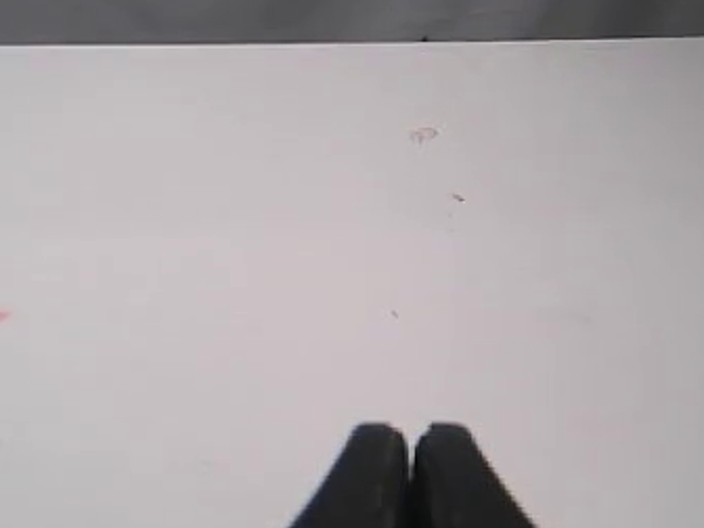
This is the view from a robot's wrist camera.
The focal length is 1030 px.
From the camera's viewpoint, is the point at (x=164, y=78) closer in than the point at (x=598, y=361)? Format: JSON
Answer: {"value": false}
Determine whether the point at (x=168, y=430) is positioned farther from the camera than the point at (x=480, y=474). Format: JSON
Answer: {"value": true}
How much distance separates the camera from the point at (x=516, y=9)? In cm, please. Format: JSON
Answer: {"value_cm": 95.4}
Can you measure the point at (x=598, y=361) to the point at (x=516, y=9)? In cm, please. Format: JSON
Answer: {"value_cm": 61.3}
